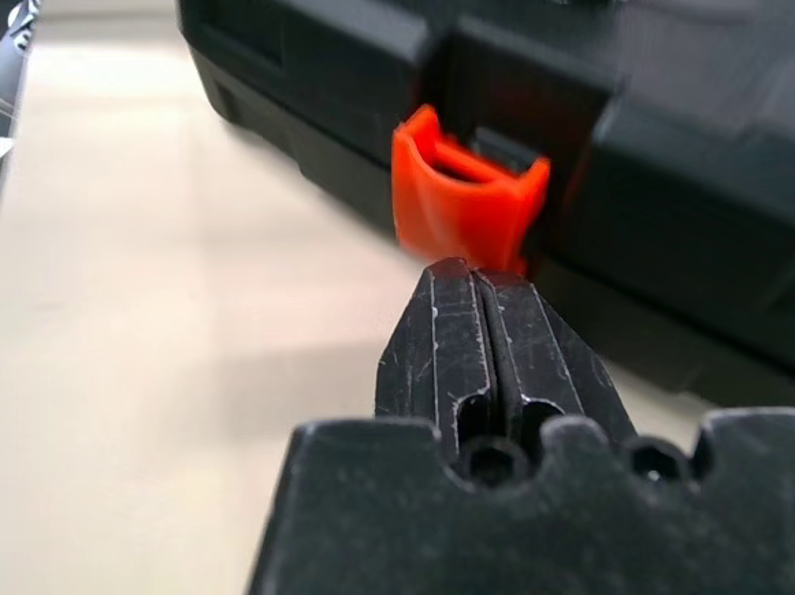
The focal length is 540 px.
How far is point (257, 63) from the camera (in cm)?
13.6
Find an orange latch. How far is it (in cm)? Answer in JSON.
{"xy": [460, 205], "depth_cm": 9.6}
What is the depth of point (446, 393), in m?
0.062
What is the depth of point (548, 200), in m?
0.108
